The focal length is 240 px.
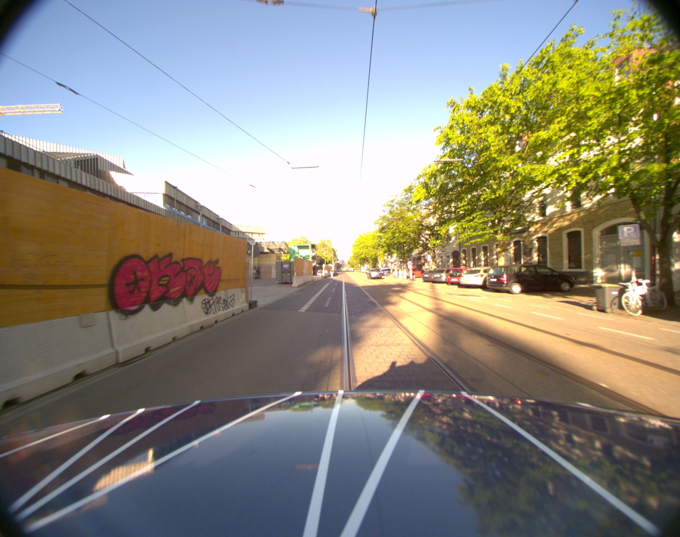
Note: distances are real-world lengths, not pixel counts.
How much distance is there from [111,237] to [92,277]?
798mm

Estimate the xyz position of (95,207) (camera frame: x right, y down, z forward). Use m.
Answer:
(-4.23, -1.09, 4.11)

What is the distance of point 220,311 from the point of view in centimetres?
822

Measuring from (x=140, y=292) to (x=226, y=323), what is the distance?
11.7ft

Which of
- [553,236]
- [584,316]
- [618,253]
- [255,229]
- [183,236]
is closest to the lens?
[183,236]

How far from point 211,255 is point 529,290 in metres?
16.1

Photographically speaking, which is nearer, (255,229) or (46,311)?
(46,311)

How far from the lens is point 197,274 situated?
6.98 metres

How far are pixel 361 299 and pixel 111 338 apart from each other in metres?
9.95

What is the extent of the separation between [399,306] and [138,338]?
830 cm

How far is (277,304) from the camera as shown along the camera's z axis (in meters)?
13.2

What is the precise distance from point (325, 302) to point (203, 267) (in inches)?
251

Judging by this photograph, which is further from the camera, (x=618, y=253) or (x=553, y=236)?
(x=553, y=236)

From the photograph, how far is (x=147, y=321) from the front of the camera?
520cm

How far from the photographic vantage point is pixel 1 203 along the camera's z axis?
2986mm

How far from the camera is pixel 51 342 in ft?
11.6

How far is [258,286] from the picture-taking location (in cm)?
2533

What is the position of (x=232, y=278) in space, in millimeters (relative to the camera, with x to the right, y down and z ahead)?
(-4166, 265, 9175)

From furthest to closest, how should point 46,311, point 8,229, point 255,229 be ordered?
point 255,229 > point 46,311 > point 8,229

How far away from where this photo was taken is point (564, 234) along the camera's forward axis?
1612 cm

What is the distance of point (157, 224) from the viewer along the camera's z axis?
546cm

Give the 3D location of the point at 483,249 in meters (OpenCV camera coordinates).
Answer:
(15.33, -2.30, 25.67)

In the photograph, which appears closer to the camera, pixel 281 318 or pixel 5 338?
pixel 5 338
